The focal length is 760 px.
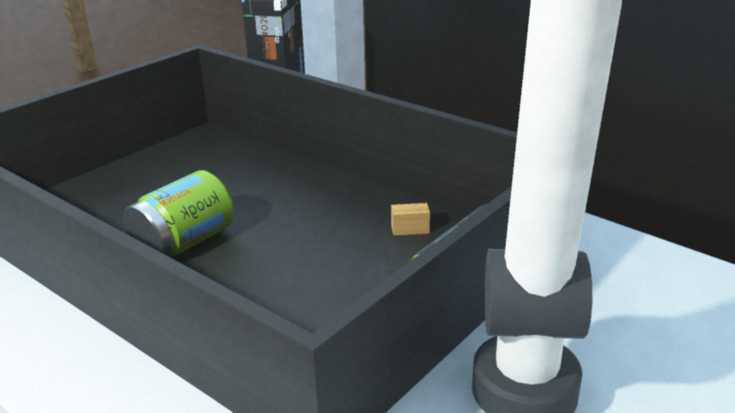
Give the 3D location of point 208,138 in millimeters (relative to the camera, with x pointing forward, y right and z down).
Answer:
(1108, -233, -100)

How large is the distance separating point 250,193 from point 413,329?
40.1 cm

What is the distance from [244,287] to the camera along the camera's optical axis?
2.560ft

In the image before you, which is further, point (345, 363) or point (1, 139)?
point (1, 139)

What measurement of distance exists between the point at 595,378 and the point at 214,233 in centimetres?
43.4

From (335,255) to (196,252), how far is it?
0.508 feet

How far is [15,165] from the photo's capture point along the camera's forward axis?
934 millimetres

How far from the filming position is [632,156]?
1.17 m

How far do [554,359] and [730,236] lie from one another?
65.0 centimetres

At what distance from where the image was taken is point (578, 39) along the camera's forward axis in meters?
0.44

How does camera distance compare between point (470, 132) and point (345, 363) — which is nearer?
point (345, 363)

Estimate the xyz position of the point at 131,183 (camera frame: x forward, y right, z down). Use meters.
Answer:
(0.988, -0.309, -0.031)

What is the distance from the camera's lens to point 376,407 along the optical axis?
2.002 feet

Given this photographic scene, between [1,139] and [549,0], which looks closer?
[549,0]

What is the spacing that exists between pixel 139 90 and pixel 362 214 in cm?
37.9

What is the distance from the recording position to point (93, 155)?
3.337ft

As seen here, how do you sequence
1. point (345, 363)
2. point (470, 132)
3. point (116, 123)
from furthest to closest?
point (116, 123) → point (470, 132) → point (345, 363)

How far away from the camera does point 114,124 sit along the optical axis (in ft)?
3.37

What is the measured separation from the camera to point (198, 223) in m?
0.81

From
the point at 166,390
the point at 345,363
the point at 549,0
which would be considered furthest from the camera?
the point at 166,390

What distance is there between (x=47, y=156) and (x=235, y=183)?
0.24 m

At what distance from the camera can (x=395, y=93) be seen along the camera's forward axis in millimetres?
1457

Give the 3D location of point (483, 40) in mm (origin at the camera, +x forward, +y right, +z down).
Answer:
(1275, 196, -281)
